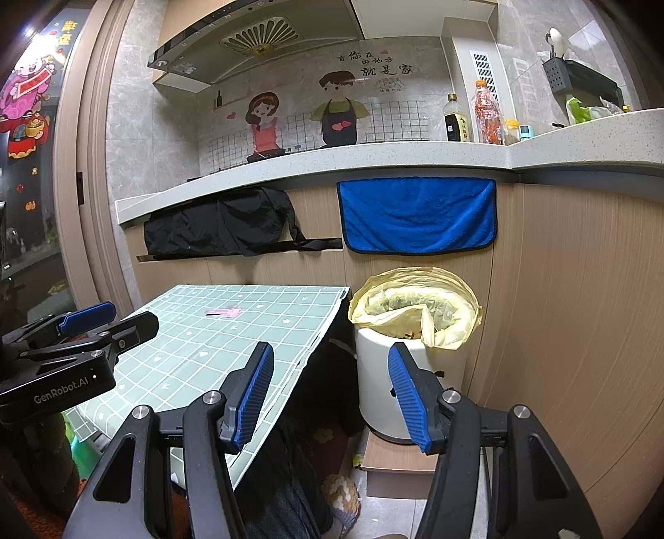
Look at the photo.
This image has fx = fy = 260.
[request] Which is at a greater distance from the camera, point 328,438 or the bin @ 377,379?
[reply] Point 328,438 is the farther one.
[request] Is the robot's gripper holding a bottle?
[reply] No, it isn't holding a bottle.
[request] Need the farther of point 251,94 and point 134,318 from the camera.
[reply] Point 251,94 is the more distant one.
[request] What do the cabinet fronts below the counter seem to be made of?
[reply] They seem to be made of light brown wood or a wood-look laminate.
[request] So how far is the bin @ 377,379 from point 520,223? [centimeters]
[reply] Around 44 centimeters, point to point.
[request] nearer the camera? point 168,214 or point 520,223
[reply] Looks like point 520,223.
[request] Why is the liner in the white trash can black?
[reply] It isn't black; the liner is pale yellow.
